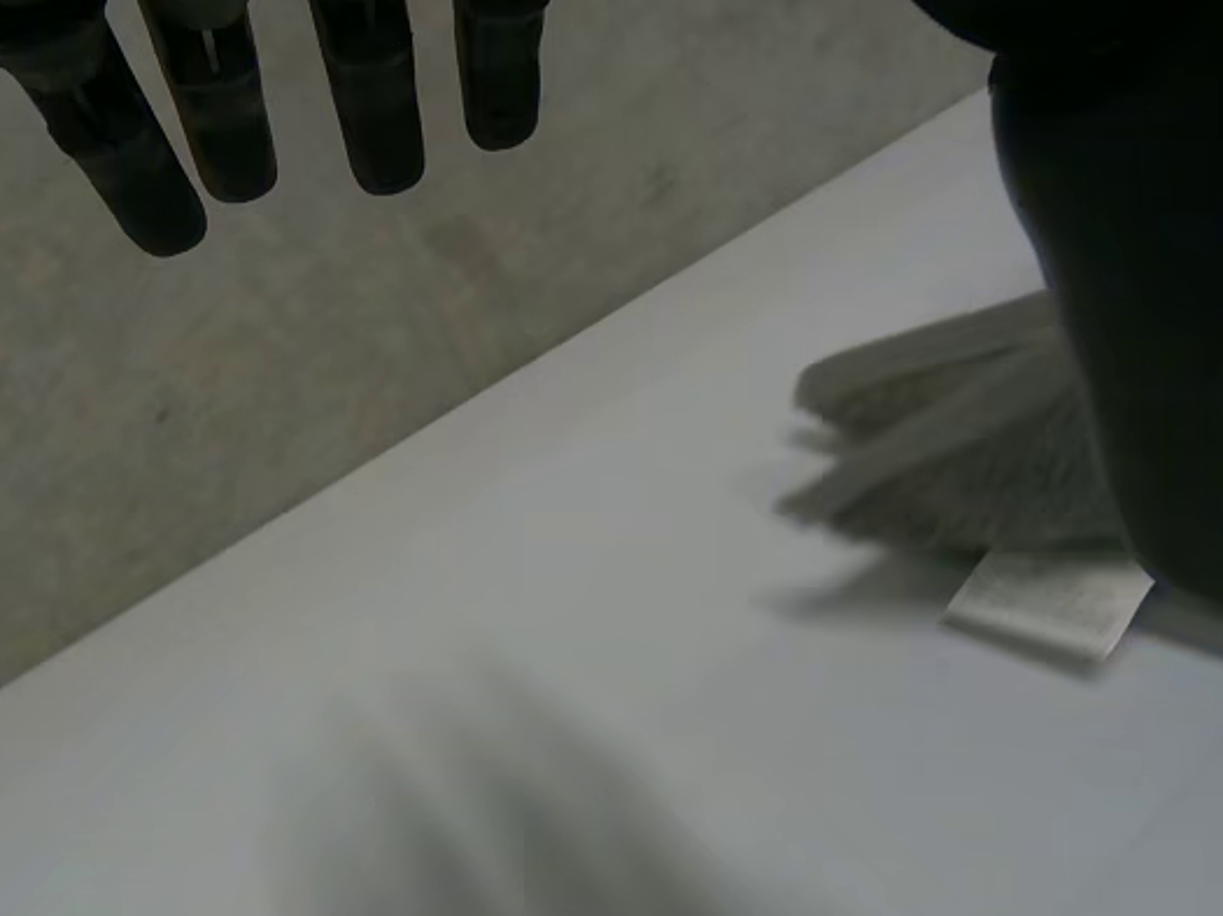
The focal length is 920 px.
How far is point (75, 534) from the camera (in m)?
0.589
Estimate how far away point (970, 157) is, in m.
0.666
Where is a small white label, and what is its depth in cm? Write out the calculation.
Position in the image: (1070, 604)
Edges: (976, 570), (1130, 618)
Size in pixels = sqrt((1130 - 976)**2 + (618 - 570)**2) = 161 px
Actual size ~ 4.1 cm
Depth = focal length * actual size / size in pixels = 920 * 4.1 / 161 = 23.4 cm
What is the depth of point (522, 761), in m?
0.287
